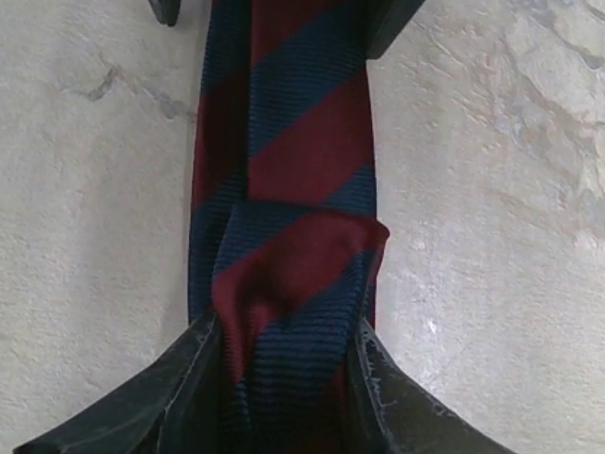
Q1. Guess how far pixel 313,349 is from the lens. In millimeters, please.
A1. 127

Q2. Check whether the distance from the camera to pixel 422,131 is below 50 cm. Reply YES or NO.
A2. YES

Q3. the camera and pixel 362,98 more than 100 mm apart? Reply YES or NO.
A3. YES

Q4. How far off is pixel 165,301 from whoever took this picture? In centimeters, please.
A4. 16.2

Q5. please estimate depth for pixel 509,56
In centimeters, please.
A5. 20.4

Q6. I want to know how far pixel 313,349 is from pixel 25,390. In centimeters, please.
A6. 7.3

